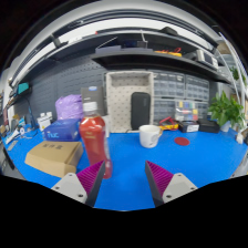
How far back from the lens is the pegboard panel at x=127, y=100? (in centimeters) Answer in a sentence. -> Measured from the camera, the pegboard panel at x=127, y=100 is 58.4 cm away.
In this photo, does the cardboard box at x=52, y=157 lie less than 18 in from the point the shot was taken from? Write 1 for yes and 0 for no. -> 1
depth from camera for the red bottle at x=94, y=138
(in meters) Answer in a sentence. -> The distance from the camera to the red bottle at x=94, y=138 is 0.217 m.
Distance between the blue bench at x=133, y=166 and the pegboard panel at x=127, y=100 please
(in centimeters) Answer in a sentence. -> distance from the blue bench at x=133, y=166 to the pegboard panel at x=127, y=100 is roughly 39.8 cm
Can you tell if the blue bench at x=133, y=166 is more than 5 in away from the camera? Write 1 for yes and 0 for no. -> 1
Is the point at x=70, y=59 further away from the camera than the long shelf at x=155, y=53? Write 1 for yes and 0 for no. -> 1
